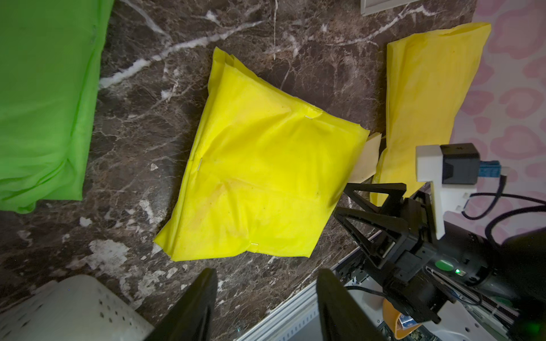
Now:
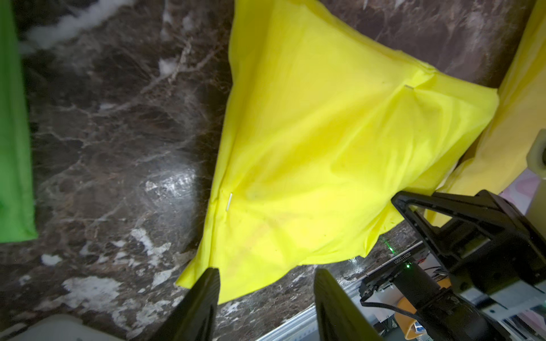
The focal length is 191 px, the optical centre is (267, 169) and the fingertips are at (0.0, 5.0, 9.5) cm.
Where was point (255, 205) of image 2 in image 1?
[216, 169]
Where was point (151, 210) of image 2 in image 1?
[153, 185]
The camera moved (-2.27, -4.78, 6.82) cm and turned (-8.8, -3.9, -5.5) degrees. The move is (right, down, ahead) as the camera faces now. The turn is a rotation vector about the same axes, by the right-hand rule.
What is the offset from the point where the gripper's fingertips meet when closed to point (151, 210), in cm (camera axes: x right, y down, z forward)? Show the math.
Match in image 1: (153, 185)
Lens distortion: small
Corrected for the turn = (153, 185) rotated by (8.8, 3.9, 5.5) degrees = (170, 146)
Parallax in y = 146 − 210 = -64 px
Pixels from centre = 146 − 169 = -23 px
Depth = (focal length × move down − pixels from centre × move ahead) ÷ parallax = (191 × (-4.78) − (-23) × 6.82) ÷ (-64) = (-912.98 − (-156.86)) ÷ (-64) = -756.12 ÷ (-64) = 11.8 cm
Right of the camera = (x − centre x) × depth ÷ focal length = (151 − 267) × 11.8 ÷ 191 = -7.2 cm
Down from the camera = (y − centre y) × depth ÷ focal length = (210 − 169) × 11.8 ÷ 191 = 2.5 cm
Offset = (right, down, depth) − fingertips = (-7.2, 2.5, 11.8) − (0.0, 5.0, 9.5) = (-7.2, -2.5, 2.3) cm
Between the fingers? no
